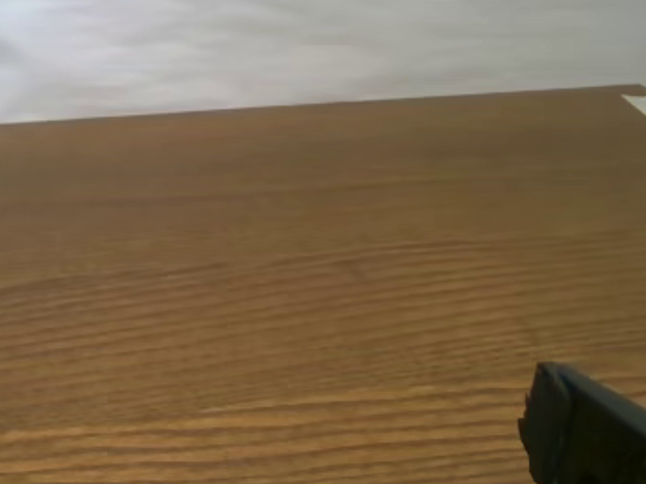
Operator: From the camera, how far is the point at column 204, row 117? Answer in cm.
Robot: 60.8 centimeters
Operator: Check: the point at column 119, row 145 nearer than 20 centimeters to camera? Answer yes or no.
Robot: No
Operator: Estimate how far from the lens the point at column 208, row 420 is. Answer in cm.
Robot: 31.1 centimeters
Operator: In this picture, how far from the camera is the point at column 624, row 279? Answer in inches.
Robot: 17.5 inches
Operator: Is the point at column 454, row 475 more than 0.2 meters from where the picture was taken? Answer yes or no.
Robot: Yes
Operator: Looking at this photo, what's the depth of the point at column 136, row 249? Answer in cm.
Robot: 42.1 centimeters
